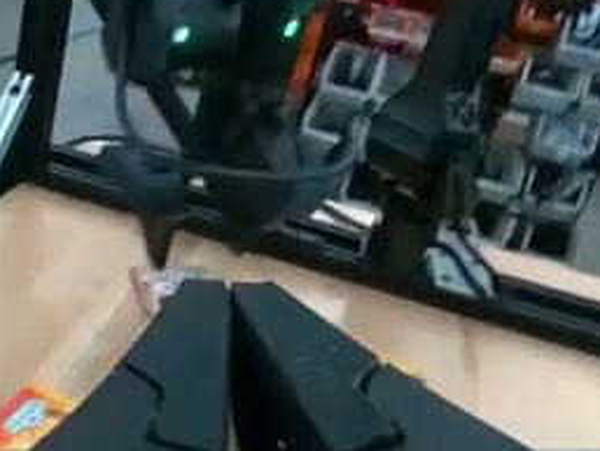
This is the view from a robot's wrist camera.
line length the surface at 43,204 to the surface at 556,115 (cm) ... 172.5
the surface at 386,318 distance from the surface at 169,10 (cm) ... 34.0
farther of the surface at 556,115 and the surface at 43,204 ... surface at 556,115
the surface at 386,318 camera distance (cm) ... 65.1
